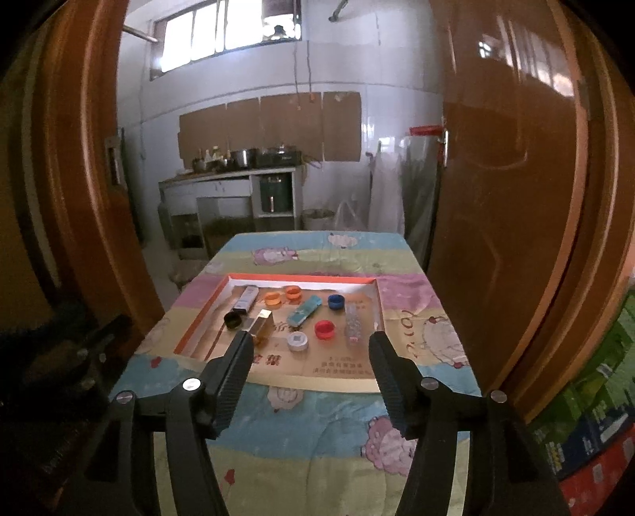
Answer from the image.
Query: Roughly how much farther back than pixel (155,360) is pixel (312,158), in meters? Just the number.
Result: 1.70
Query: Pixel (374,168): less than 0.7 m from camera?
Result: no
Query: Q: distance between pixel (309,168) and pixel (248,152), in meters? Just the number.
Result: 0.57
